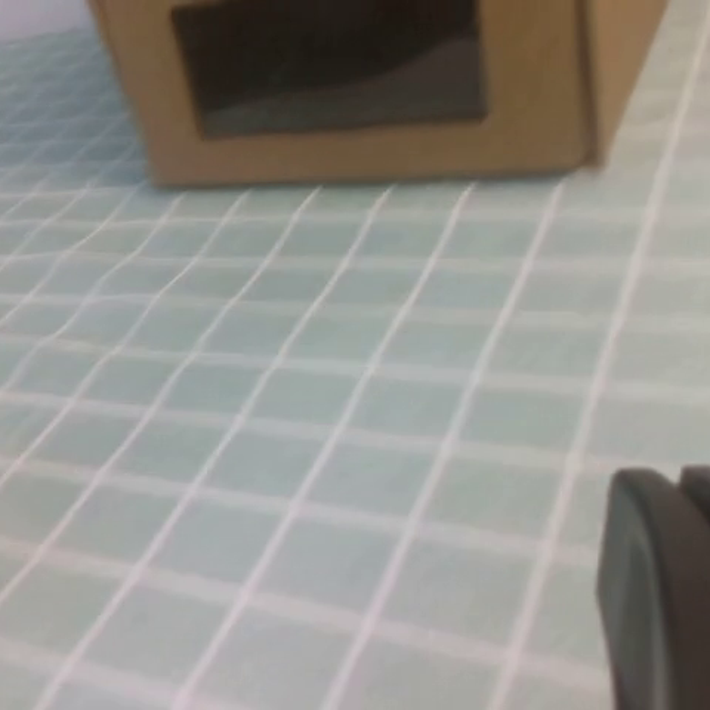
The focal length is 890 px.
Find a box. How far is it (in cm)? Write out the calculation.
Position in the image: (246, 89)
Edges: (124, 92), (630, 92)
Size in the image = 630 - 124 = 506 px
Actual size ~ 28.6 cm
Depth = focal length * actual size / size in the image = 890 * 28.6 / 506 = 50.3 cm
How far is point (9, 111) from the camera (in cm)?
79.8
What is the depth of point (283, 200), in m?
0.522
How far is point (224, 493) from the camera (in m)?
0.344
